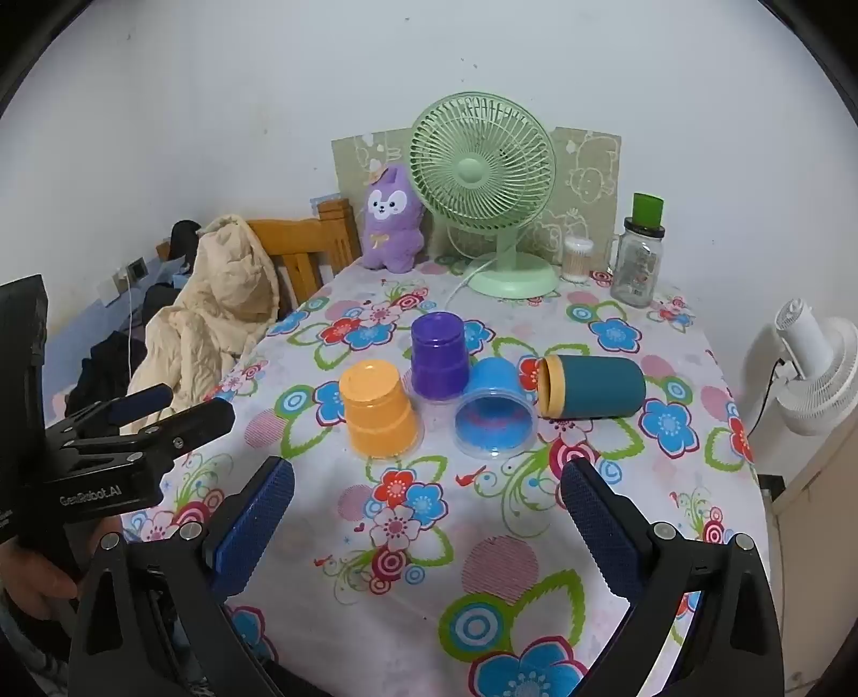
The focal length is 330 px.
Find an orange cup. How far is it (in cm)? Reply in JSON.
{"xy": [378, 410], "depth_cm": 26.4}
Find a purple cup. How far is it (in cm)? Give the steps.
Pixel: (440, 357)
Endpoints: (438, 311), (441, 400)
Size in pixels = sqrt((441 - 438)^2 + (400 - 311)^2) = 89 px
Physical size ≈ 9.4 cm
Distance = focal length * physical size / size in pixels = 330 * 9.4 / 89 = 34.9 cm
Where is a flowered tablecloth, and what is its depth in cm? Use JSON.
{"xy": [483, 563], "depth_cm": 21.8}
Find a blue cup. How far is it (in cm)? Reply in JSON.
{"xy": [494, 410], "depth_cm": 31.4}
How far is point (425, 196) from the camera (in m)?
0.45
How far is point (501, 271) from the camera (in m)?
0.55
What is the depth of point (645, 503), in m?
0.23
